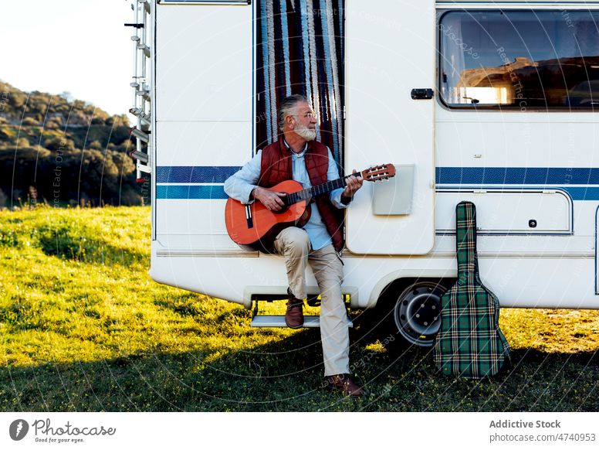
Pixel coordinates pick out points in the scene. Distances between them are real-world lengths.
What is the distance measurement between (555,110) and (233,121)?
239 centimetres

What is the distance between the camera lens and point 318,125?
15.5ft

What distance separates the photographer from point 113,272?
7.68 meters

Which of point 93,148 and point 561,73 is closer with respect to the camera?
point 561,73

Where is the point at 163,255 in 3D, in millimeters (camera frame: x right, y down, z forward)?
(-1010, 226, 4556)

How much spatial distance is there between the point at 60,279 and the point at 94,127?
11.8 meters

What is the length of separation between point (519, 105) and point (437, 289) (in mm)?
1508

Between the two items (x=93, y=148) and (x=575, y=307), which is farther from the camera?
(x=93, y=148)

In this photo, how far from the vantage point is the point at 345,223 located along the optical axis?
14.9 ft

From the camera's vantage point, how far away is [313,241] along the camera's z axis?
4.44m

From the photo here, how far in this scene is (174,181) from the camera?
452cm

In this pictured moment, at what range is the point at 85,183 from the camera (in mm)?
16310

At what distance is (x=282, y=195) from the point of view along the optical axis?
4.34 m

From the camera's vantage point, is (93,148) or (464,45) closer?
(464,45)

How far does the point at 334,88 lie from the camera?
4.65m

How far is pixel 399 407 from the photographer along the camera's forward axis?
4.12 m

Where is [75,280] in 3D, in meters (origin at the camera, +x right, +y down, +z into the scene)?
(-2.58, 0.63, 7.07)

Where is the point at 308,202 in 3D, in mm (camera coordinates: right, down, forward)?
(63, -162, 4375)

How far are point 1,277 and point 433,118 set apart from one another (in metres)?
5.07

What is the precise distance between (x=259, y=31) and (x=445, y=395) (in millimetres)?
2932

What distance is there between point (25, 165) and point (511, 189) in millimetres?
15624
